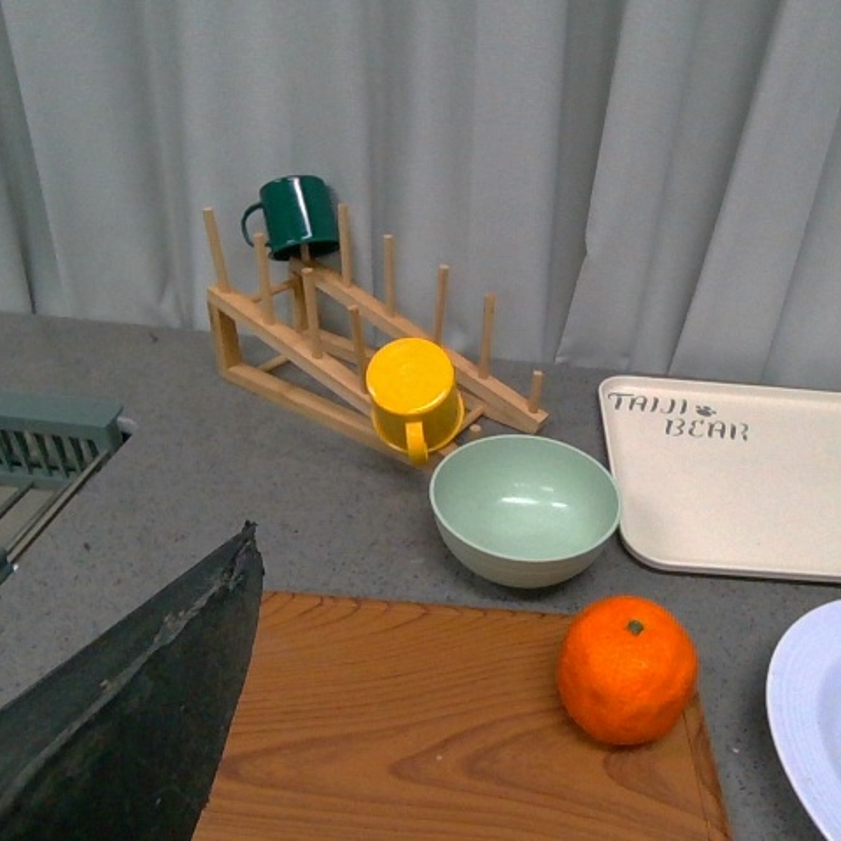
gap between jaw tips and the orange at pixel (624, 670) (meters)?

0.284 m

